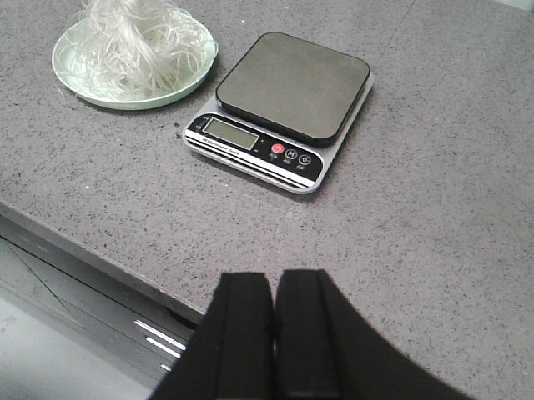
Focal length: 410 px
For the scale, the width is 140 millimeters.
